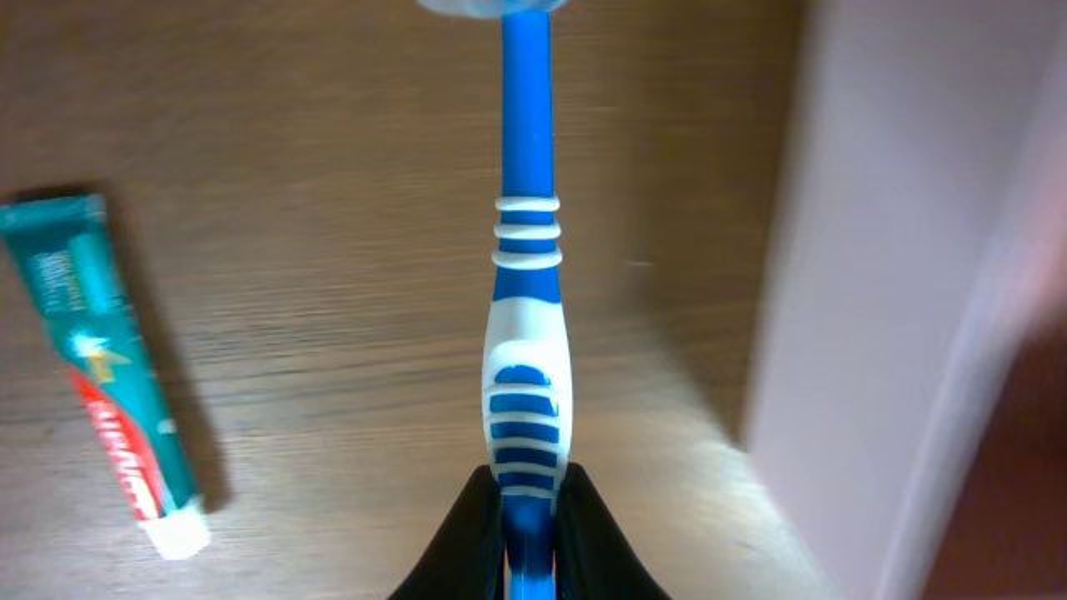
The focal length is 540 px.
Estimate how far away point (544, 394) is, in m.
0.081
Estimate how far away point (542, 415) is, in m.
0.082
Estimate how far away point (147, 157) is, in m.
0.179
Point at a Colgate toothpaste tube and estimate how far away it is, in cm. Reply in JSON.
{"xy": [54, 230], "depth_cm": 17.7}
